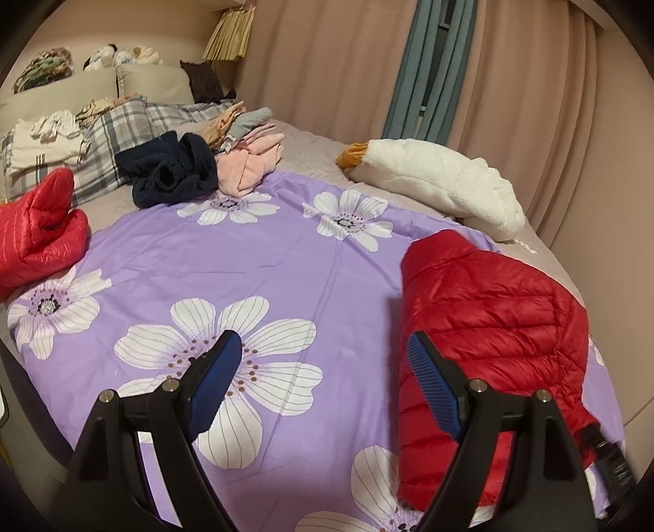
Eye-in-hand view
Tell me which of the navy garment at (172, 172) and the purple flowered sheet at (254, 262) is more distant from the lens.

the navy garment

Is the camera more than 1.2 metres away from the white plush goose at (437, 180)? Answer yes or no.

no

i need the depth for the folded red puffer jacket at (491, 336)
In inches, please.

7.5 inches

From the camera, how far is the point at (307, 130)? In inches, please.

53.3 inches

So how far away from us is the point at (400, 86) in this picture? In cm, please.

105.6 centimetres

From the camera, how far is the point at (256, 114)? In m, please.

0.677 metres

